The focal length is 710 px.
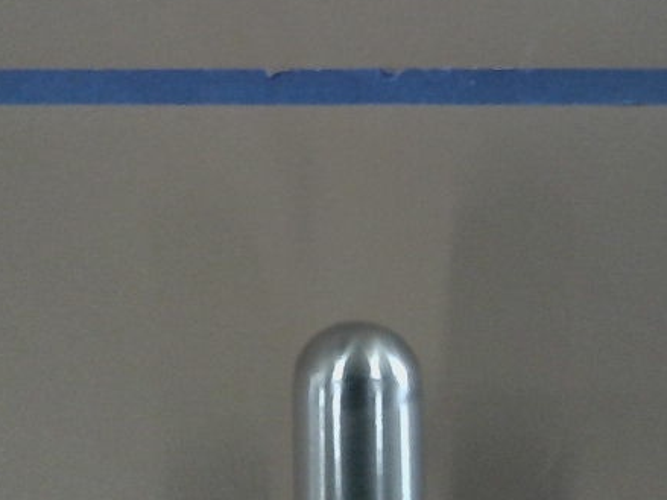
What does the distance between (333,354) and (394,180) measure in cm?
5.2

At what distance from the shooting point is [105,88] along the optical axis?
7.34 inches

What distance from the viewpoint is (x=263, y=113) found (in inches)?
7.37

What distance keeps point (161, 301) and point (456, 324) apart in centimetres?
7.9

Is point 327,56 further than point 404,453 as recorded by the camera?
Yes

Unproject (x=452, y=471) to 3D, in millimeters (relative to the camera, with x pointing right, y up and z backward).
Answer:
(31, -59, -189)

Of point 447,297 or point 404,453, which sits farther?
point 447,297

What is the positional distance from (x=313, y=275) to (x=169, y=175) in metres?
0.047

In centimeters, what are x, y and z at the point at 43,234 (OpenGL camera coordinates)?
(-7.8, 0.4, -18.7)

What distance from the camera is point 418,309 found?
18.8 cm

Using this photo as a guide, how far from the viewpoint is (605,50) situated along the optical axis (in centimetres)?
18.8

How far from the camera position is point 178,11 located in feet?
0.611

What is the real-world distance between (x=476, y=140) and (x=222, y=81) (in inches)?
2.72

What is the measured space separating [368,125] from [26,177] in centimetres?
9.3

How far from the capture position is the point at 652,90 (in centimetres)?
18.8

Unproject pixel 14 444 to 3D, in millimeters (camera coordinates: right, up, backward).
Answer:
(-86, -52, -188)

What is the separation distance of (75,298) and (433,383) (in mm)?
98

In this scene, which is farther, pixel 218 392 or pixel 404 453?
pixel 218 392

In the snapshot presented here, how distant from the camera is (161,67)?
0.186 metres

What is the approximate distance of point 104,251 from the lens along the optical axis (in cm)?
18.7

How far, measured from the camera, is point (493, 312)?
18.9 centimetres
